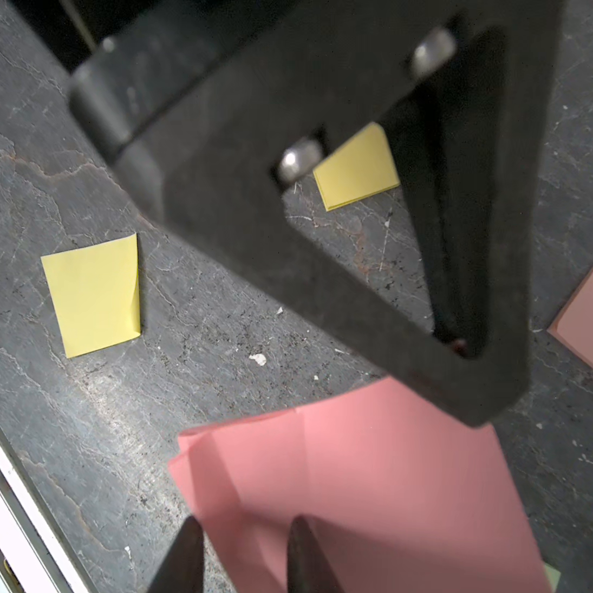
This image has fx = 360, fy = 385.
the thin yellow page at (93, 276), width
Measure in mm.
65 mm.

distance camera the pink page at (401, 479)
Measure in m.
0.084 m.

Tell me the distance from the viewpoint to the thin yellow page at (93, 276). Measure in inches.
11.2 in.

